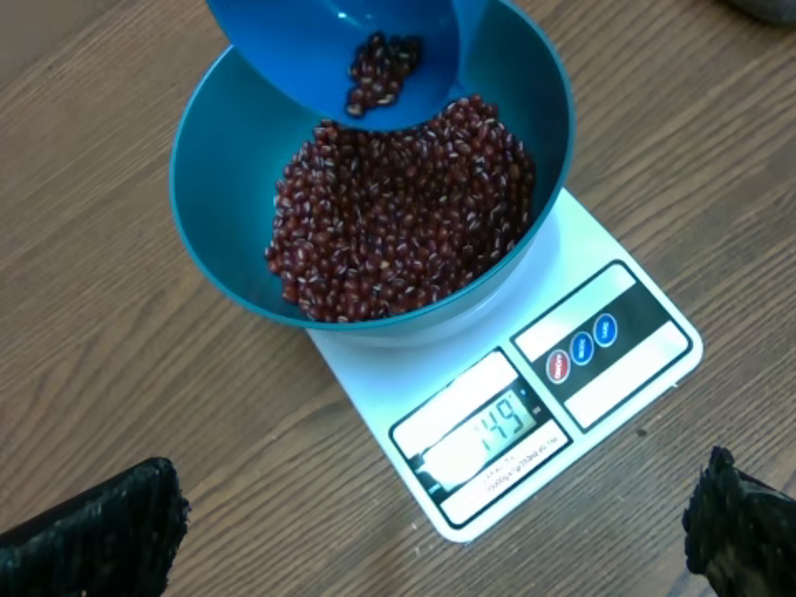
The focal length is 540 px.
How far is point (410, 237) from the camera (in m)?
0.256
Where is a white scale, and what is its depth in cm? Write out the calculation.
Pixel: (490, 400)
Edges: (379, 444), (637, 266)
Size in the image = sqrt((637 - 379)^2 + (444 - 266)^2) = 313 px
Actual size ≈ 15.2 cm
Depth = focal length * actual size / size in the image = 540 * 15.2 / 313 = 26.2 cm
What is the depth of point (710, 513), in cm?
9.5
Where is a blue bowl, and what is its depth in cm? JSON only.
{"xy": [247, 125], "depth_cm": 26.0}
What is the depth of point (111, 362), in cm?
31.7
